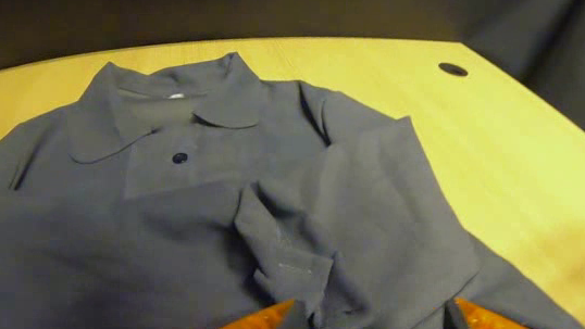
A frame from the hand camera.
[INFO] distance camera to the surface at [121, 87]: 37 centimetres
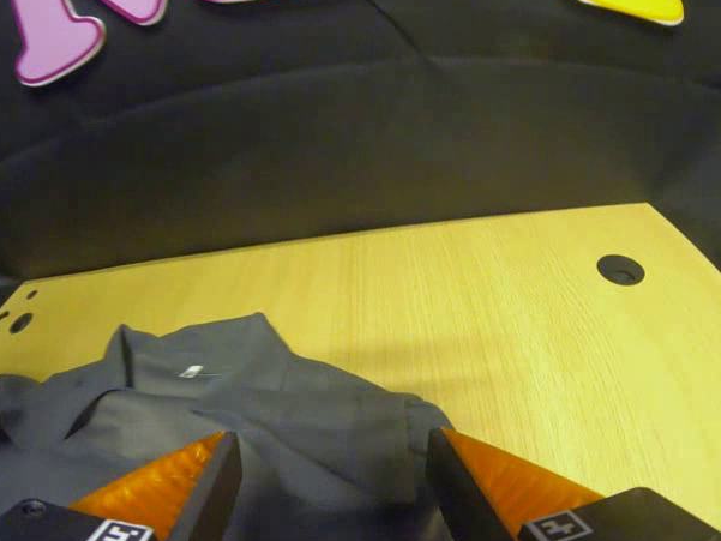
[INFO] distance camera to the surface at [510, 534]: 7 centimetres
